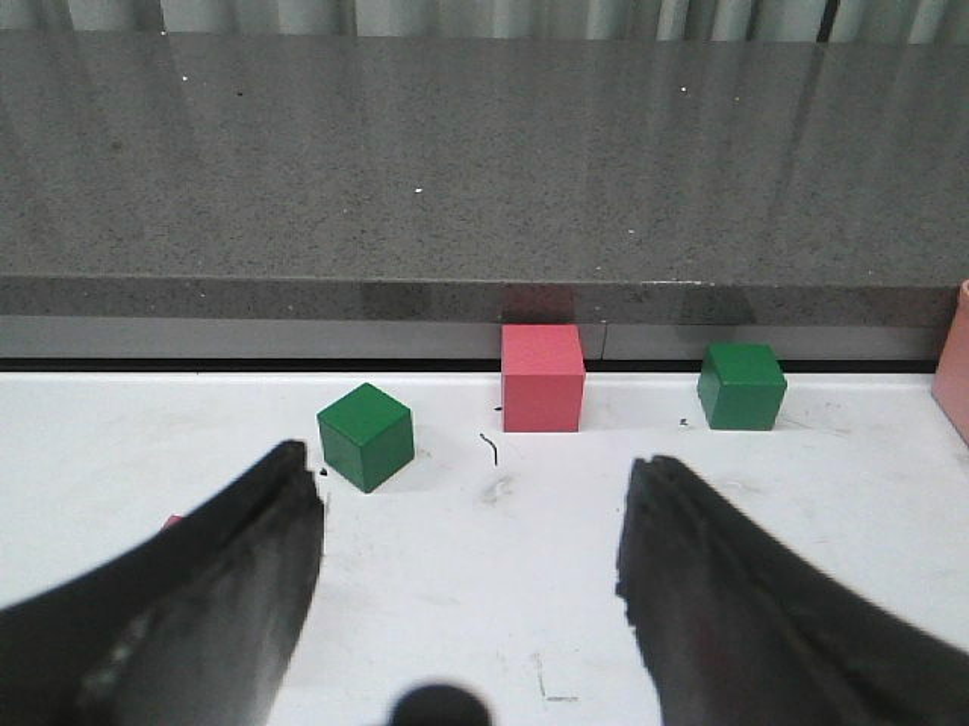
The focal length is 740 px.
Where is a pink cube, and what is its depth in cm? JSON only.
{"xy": [542, 369], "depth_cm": 54.1}
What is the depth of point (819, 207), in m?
0.67
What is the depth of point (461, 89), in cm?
90.0
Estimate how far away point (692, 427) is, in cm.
58.1
